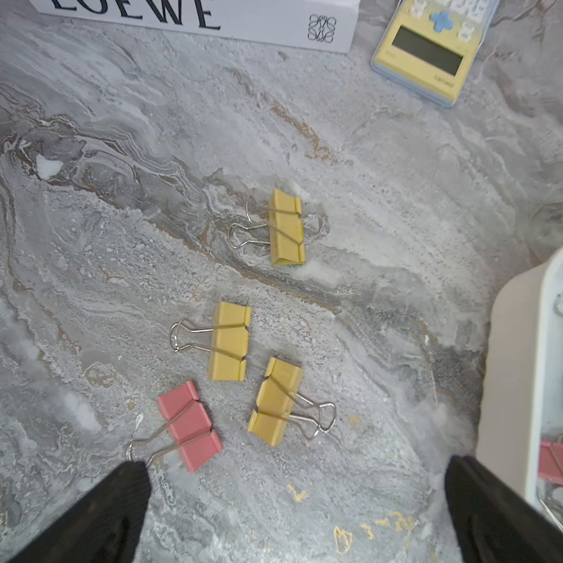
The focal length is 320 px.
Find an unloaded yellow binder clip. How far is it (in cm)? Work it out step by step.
Pixel: (227, 348)
Edges: (170, 336), (248, 343)
Size in pixels = sqrt((248 - 170)^2 + (343 - 336)^2) = 78 px
Actual size: about 5.7 cm
Distance = focal length * actual size / size in pixels = 320 * 5.7 / 78 = 23.4 cm
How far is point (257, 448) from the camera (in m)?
0.223
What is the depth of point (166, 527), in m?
0.211
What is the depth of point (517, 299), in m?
0.210
